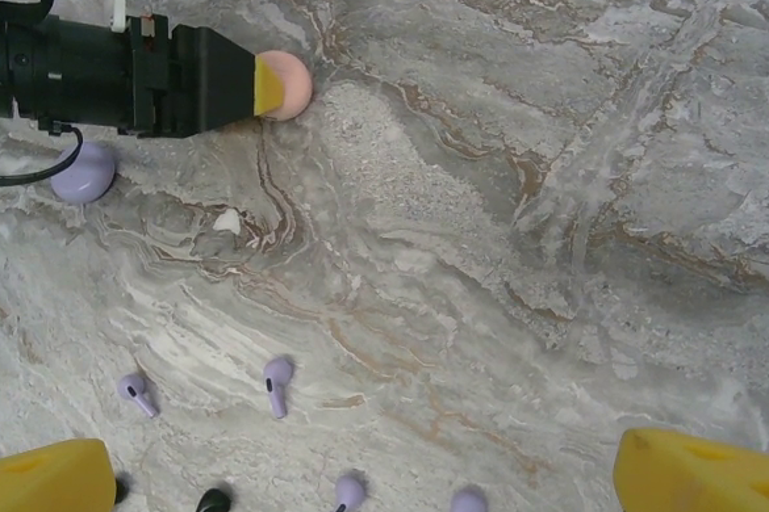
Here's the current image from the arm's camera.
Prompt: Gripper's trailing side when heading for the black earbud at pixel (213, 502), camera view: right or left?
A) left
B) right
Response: B

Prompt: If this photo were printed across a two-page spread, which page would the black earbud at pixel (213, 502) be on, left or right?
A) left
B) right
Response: A

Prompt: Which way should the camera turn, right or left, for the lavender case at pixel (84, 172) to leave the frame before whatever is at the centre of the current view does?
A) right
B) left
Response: A

